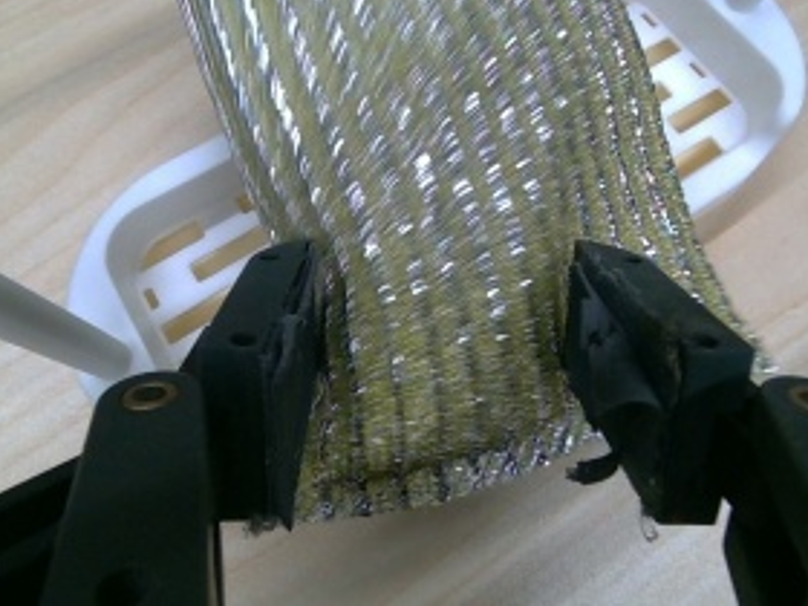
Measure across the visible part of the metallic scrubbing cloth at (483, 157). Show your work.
True size ≈ 6.7 cm
Edge pixels: (261, 216), (658, 112)
Apparent size = √((658 − 261)² + (216 − 112)²) = 410 px
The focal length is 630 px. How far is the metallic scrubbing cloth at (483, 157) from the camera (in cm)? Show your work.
Distance = focal length × true size ÷ apparent size = 630 × 6.7 ÷ 410 = 10.3 cm
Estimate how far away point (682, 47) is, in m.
0.153
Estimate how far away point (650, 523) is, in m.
0.130
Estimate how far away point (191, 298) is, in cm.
13.4
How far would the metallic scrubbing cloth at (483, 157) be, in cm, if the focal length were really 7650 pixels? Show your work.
Distance = focal length × true size ÷ apparent size = 7650 × 6.7 ÷ 410 = 125.0 cm
